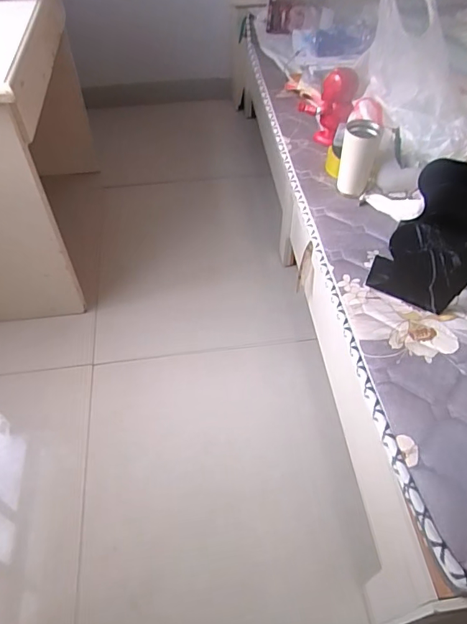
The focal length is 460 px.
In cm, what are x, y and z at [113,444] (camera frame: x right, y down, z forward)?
(-32.6, 35.8, 127.3)

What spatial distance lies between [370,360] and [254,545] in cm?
55.3

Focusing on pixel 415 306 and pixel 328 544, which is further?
pixel 328 544

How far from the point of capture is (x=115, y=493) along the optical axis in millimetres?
1202

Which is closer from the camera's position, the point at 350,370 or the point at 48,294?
the point at 350,370

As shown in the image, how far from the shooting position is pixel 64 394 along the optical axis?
144.3 cm

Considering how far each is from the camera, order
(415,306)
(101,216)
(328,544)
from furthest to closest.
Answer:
(101,216) > (328,544) > (415,306)

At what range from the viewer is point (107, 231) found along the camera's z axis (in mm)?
1921

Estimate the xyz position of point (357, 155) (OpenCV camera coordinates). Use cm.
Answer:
(29.4, -37.3, 109.1)

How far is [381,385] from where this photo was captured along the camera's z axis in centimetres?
82.5

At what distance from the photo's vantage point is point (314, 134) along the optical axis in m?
1.34

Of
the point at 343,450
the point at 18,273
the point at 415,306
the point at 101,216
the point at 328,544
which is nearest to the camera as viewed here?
the point at 415,306

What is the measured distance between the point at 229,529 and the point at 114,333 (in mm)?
676

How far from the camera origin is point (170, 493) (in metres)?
1.20

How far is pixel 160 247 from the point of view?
6.384ft

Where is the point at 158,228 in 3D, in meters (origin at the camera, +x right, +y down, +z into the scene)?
(-0.316, -0.356, 1.949)

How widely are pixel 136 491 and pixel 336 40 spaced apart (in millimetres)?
1405

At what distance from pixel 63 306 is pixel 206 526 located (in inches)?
31.00

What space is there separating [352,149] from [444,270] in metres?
0.42

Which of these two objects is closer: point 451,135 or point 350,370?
point 451,135

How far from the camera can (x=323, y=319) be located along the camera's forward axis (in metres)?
1.28

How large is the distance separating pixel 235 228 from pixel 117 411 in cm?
89.7

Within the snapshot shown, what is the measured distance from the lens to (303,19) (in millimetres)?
1740
